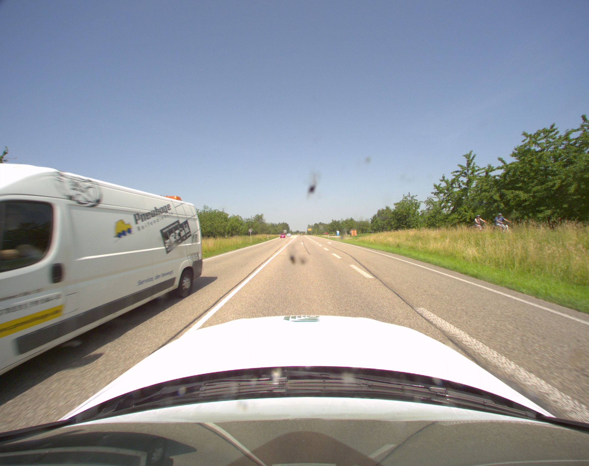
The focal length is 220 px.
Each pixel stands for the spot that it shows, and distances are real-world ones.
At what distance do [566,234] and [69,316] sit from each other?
13.8 m

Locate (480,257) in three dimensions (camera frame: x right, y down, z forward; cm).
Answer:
(844, 118, 1025)

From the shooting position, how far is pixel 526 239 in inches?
353

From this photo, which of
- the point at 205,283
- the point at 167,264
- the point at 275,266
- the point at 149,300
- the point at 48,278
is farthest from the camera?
the point at 275,266

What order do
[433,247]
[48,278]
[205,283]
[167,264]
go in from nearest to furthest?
[48,278]
[167,264]
[205,283]
[433,247]

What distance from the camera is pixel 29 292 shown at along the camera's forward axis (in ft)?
8.12

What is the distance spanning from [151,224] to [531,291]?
8.44 meters

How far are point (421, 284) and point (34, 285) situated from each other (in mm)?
7491

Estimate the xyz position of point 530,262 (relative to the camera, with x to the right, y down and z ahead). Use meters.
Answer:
(7.93, 1.05, 7.53)

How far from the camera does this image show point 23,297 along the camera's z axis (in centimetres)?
233

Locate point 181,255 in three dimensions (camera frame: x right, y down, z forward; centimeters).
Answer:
(-279, 56, 527)

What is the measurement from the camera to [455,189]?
78.1ft

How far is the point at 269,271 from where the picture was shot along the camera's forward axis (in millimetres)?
9089

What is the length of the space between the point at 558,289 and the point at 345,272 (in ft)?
17.4

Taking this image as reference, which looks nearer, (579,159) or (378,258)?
(378,258)

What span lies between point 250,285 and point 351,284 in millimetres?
3015

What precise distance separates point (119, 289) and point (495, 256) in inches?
489

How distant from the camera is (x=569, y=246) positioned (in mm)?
7310

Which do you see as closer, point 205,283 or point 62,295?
point 62,295

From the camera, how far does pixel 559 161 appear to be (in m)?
15.3

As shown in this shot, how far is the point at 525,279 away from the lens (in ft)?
20.3

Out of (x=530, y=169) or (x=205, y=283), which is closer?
(x=205, y=283)

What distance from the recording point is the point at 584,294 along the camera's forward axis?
4540mm
